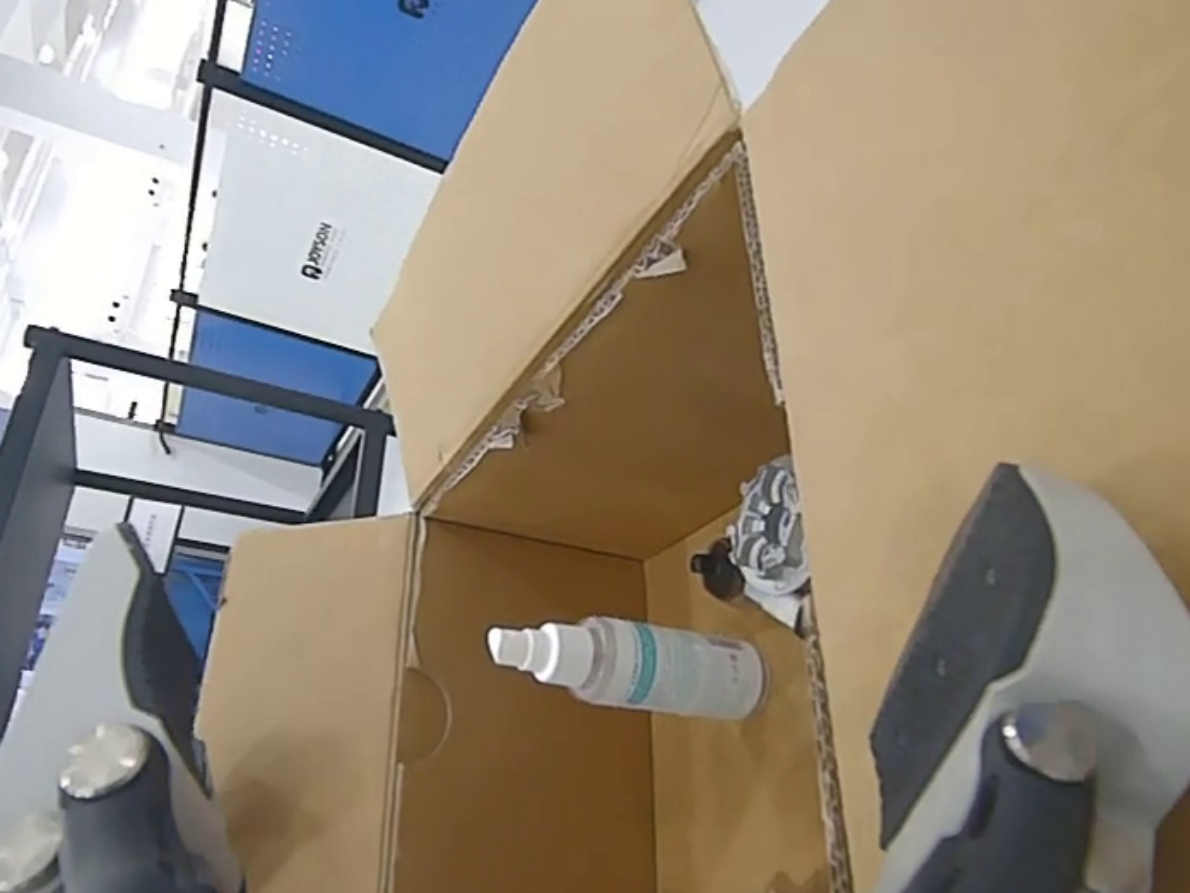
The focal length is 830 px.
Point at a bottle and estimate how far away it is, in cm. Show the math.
Position in the image: (614, 662)
Edges: (619, 705), (633, 621)
Size in the image = √((633 - 619)² + (705 - 621)²) = 85 px
Real size ≈ 3.6 cm
Depth = focal length × real size / size in the image = 830 × 3.6 / 85 = 35.2 cm
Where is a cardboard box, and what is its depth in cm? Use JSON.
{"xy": [1108, 185], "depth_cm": 13.3}
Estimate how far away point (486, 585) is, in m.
0.464
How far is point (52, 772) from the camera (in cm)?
8.1
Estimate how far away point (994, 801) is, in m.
0.072
